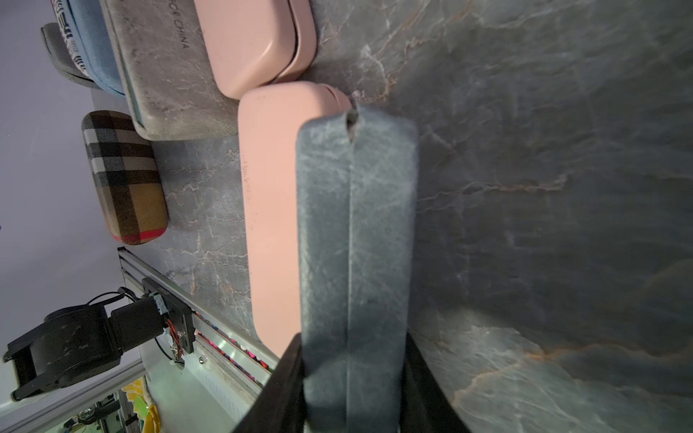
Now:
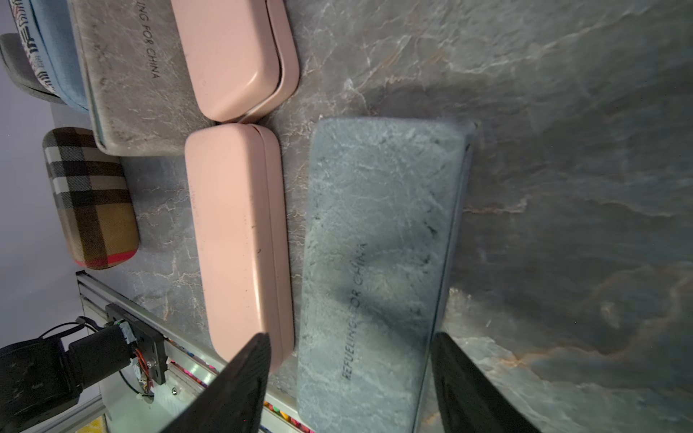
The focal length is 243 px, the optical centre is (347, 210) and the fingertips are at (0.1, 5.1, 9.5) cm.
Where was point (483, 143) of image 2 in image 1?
[517, 110]
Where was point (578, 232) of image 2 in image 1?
[630, 213]
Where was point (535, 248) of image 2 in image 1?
[574, 231]
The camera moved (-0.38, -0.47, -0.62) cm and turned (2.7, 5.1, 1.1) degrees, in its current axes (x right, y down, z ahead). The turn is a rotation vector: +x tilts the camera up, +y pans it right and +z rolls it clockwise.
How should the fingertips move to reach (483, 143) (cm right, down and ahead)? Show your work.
Match in image 1: (517, 110)
Lens distortion: small, but non-square pixels can throw off triangulation
Depth ~ 10.4 cm
Right of the camera ~ 5.8 cm
Down from the camera ~ -2.7 cm
Offset = (right, down, depth) - fingertips = (5.8, -2.7, 10.4) - (0.1, 5.1, 9.5) = (5.7, -7.8, 0.9) cm
Between the fingers? no
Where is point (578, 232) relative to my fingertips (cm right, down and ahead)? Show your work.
Match in image 1: (630, 213)
Lens distortion: small, but non-square pixels can throw off triangulation
Depth ~ 9.2 cm
Right of the camera = (x - centre x) * depth / focal length = (578 - 347) * 9.2 / 243 = 8.7 cm
Down from the camera = (y - centre y) * depth / focal length = (232 - 210) * 9.2 / 243 = 0.8 cm
Offset = (right, down, depth) - fingertips = (8.7, 0.8, 9.2) - (0.1, 5.1, 9.5) = (8.6, -4.3, -0.3) cm
Between the fingers? no
